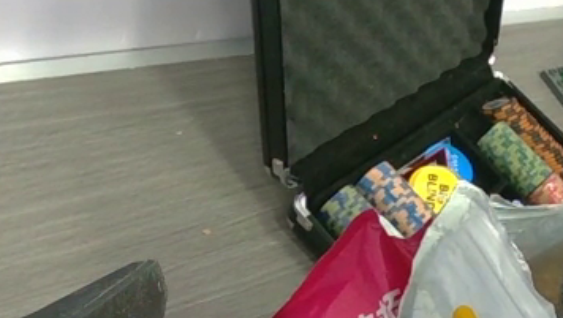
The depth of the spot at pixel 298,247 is 53.3 centimeters.
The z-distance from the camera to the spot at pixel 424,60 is 61.0 centimeters.
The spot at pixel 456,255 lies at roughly 21.6 centimeters from the camera.
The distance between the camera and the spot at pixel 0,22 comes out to 54.1 centimeters.
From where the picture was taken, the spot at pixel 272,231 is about 53.6 centimeters away.
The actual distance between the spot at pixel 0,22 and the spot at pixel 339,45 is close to 25.1 centimeters.
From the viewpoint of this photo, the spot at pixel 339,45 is 51.3 centimeters away.
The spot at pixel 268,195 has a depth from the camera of 55.5 centimeters.
